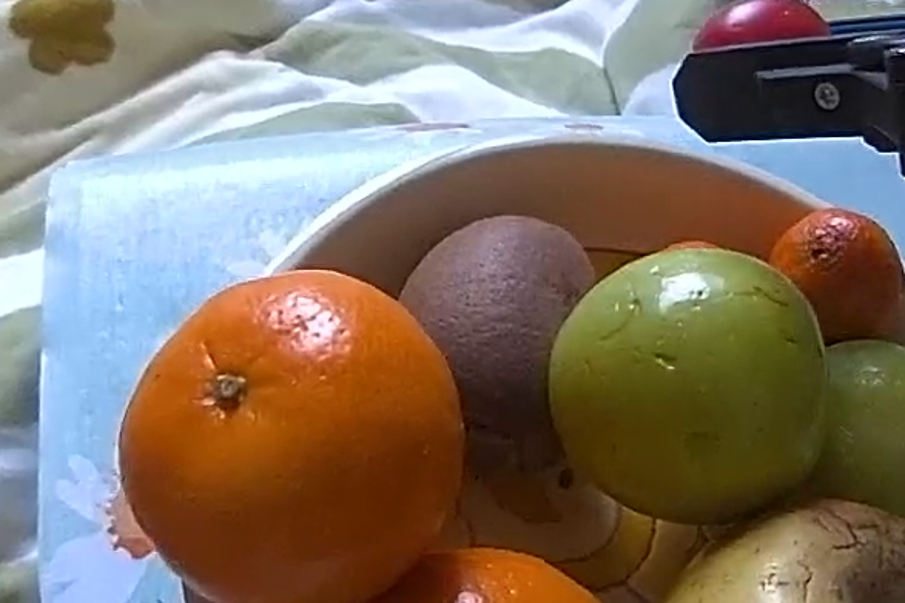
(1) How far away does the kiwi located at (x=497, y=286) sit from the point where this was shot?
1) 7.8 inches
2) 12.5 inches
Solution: 1
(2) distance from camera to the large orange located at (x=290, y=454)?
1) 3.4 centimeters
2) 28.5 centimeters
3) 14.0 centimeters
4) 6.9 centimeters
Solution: 3
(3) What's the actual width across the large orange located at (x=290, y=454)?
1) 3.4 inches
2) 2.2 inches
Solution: 2
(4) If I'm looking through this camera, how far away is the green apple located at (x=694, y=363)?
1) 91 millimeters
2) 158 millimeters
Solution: 2
